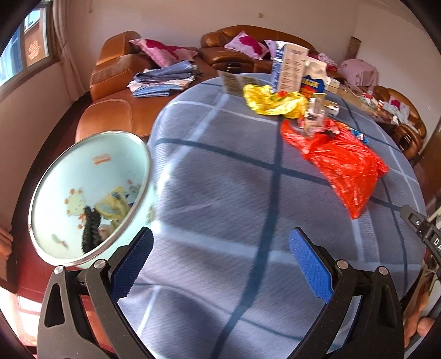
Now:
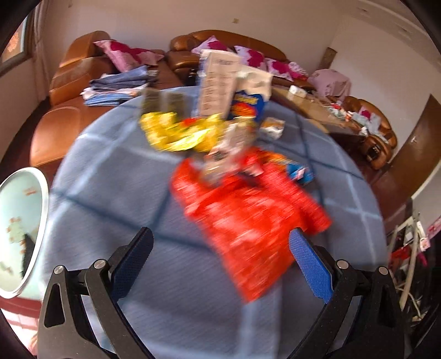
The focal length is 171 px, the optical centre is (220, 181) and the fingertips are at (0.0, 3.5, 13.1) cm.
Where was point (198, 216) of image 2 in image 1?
[309, 157]
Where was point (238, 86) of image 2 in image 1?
[305, 72]
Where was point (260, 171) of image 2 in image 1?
[338, 131]
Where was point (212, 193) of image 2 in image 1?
[316, 140]
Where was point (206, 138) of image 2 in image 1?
[297, 106]
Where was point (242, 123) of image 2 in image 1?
[319, 97]
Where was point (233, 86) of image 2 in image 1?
[302, 71]
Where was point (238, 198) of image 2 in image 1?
[333, 144]
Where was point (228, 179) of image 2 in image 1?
[321, 134]
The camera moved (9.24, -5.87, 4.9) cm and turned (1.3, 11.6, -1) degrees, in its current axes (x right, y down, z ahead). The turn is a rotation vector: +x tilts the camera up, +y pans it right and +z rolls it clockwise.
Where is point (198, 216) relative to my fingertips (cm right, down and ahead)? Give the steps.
Match in image 1: (309, 157)
Lens distortion: too large to triangulate
Estimated depth ≈ 15.7 cm
Right of the camera = (x − centre x) × depth / focal length = (198 − 220) × 15.7 / 171 = -2.0 cm
Down from the camera = (y − centre y) × depth / focal length = (216 − 181) × 15.7 / 171 = 3.2 cm
Offset = (right, down, depth) − fingertips = (-2.0, 3.2, 15.7) − (0.0, 3.5, 13.1) = (-2.0, -0.3, 2.6) cm
Between the fingers? no
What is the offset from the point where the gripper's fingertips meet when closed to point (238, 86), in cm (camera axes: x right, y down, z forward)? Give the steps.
Match in image 1: (305, 72)
Lens distortion: too large to triangulate
Estimated depth ≈ 26.4 cm
Right of the camera ≈ 3.0 cm
Down from the camera ≈ -16.6 cm
Offset = (right, down, depth) − fingertips = (3.0, -16.6, 26.4) − (0.0, 3.5, 13.1) = (3.0, -20.1, 13.3) cm
Between the fingers? no
